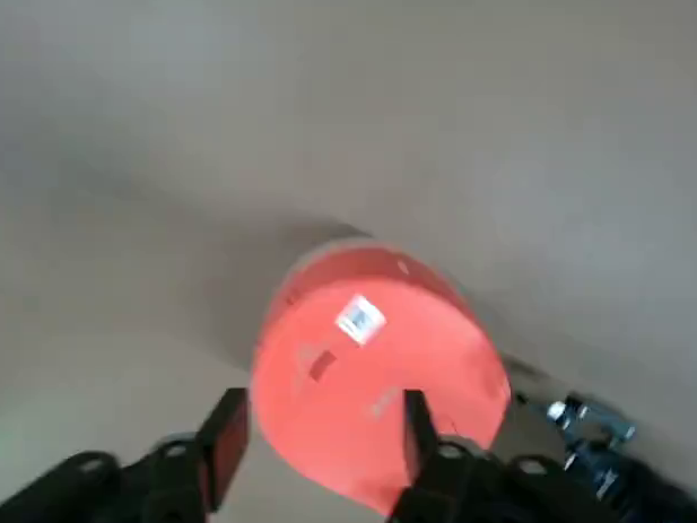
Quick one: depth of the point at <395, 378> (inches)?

About 11.9 inches.

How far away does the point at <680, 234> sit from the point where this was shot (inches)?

About 18.3 inches.

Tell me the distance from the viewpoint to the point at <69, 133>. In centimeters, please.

About 44.1 centimeters.

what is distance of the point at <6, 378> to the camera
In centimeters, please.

About 50.3 centimeters.

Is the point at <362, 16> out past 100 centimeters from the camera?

Nope.

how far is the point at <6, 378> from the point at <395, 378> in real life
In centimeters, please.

About 47.7 centimeters.

